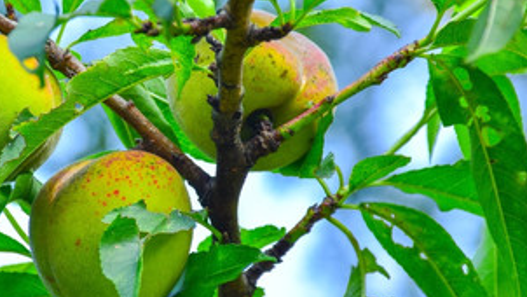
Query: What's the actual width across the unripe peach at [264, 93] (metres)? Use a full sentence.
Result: To fit around the unripe peach at [264, 93], the fingers should spread 0.060 m.
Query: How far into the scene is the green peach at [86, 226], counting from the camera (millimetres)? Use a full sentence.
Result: Measured from the camera, the green peach at [86, 226] is 540 mm away.
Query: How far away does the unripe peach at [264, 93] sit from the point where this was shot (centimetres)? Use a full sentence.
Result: The unripe peach at [264, 93] has a depth from the camera of 58.5 cm.
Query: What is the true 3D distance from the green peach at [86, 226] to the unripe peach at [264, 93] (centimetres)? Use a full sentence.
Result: The distance separating the green peach at [86, 226] and the unripe peach at [264, 93] is roughly 9.2 cm.
